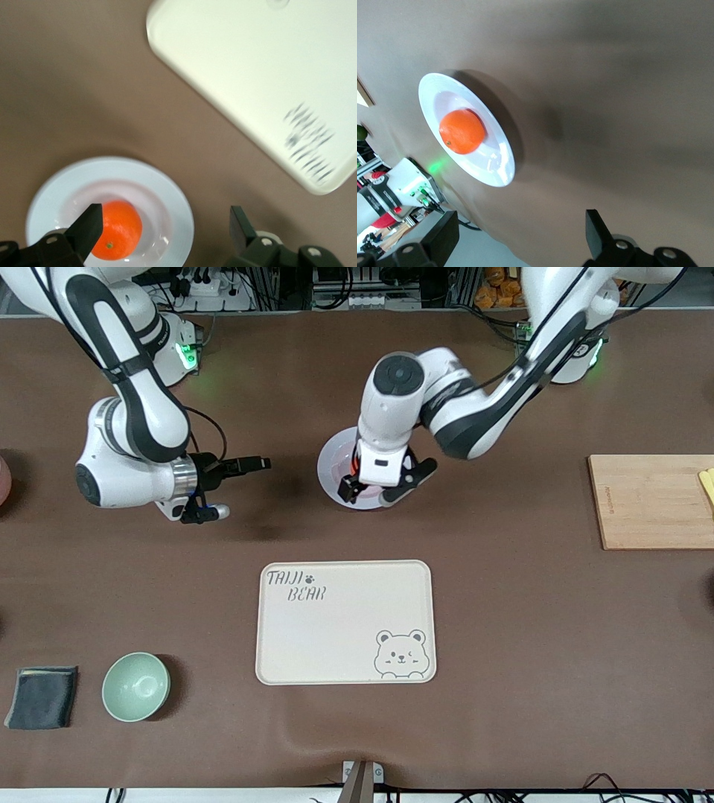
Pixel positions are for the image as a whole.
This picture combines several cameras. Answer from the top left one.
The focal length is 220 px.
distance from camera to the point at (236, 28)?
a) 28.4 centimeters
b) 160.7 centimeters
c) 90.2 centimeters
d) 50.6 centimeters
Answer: a) 28.4 centimeters
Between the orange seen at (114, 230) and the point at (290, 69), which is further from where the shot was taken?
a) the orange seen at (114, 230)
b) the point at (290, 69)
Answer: b) the point at (290, 69)
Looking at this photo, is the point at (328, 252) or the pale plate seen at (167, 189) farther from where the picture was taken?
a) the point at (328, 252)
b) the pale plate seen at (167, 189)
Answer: b) the pale plate seen at (167, 189)
